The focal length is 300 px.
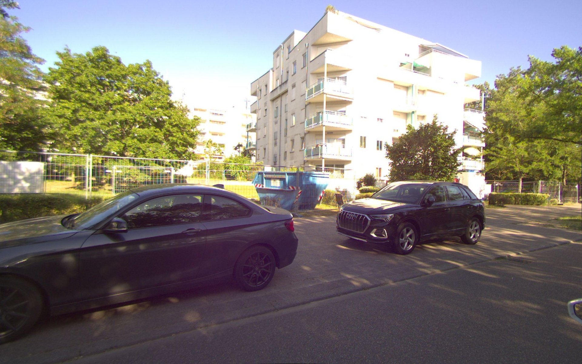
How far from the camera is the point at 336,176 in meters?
26.3

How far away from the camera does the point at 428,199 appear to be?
22.3ft

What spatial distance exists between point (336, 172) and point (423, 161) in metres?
9.41

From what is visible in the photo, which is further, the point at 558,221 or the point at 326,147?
the point at 326,147

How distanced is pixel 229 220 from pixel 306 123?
25.4 metres

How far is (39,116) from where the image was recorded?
20.2m

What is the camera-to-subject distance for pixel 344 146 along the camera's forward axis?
2807cm

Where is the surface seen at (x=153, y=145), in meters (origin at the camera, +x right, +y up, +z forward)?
(-10.30, 2.73, 22.03)

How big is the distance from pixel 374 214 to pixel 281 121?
102 ft

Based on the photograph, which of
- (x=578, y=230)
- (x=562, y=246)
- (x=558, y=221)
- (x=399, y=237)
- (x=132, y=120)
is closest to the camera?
(x=399, y=237)

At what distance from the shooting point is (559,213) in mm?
16514

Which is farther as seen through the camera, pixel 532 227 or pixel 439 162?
pixel 439 162

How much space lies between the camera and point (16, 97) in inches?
722

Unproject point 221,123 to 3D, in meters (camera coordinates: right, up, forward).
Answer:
(-18.59, 15.13, 77.24)

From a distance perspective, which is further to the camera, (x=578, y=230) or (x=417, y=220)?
(x=578, y=230)

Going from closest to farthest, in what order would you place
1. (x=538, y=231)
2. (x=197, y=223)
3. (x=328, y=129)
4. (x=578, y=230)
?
(x=197, y=223), (x=538, y=231), (x=578, y=230), (x=328, y=129)

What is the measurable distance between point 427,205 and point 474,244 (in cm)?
203

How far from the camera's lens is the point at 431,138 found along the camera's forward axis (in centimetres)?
1715

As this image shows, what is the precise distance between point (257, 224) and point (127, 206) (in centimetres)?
163

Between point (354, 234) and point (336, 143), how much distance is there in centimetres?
2289

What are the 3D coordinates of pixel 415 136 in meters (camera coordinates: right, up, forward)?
(7.36, 2.73, 17.94)

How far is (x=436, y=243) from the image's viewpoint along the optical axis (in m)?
7.60

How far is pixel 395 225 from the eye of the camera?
21.3 feet
